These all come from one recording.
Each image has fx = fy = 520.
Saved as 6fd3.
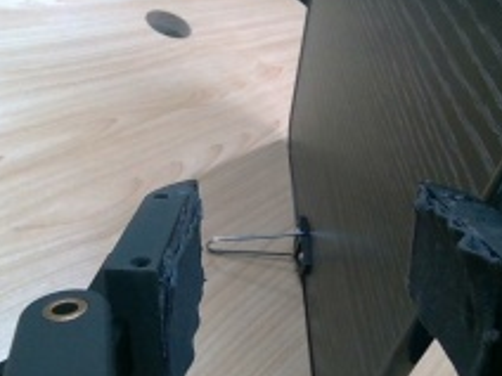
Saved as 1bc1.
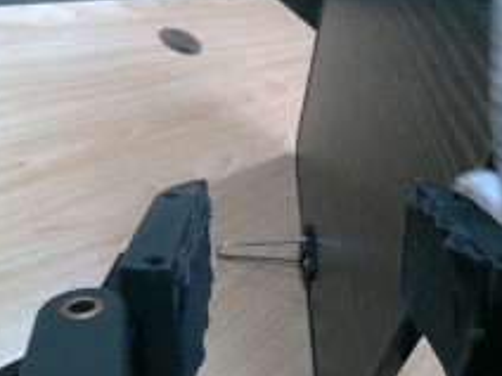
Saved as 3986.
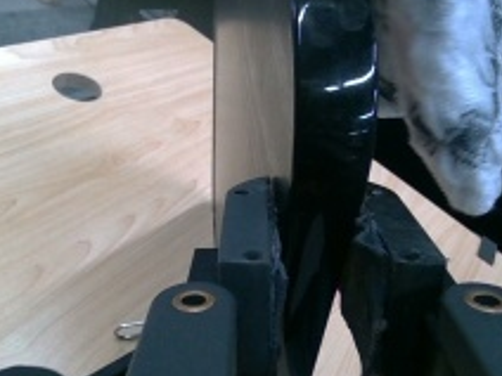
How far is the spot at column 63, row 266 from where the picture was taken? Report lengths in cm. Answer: Roughly 36.8 centimeters.
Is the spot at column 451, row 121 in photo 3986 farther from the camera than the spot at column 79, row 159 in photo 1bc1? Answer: No.
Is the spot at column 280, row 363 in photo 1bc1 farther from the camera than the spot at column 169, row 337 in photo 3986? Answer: Yes.
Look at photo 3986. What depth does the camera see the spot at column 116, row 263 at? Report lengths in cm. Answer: Roughly 38.8 centimeters.
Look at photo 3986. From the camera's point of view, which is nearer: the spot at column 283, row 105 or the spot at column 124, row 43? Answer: The spot at column 283, row 105.
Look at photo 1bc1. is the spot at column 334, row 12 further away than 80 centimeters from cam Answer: No.
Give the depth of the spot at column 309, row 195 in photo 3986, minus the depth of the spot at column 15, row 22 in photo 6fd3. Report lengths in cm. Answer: -36.8 centimeters.
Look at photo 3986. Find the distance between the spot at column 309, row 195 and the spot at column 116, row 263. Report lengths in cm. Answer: Roughly 32.5 centimeters.
